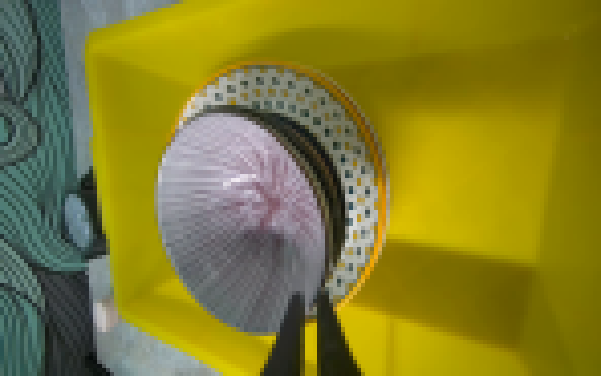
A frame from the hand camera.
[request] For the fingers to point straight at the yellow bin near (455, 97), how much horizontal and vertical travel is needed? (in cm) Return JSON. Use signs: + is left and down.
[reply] {"left_cm": -11.2, "down_cm": -7.1}
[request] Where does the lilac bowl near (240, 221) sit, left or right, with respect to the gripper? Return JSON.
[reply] {"value": "left"}
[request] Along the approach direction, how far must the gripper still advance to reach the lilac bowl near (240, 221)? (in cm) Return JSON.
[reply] {"value_cm": 6.8}
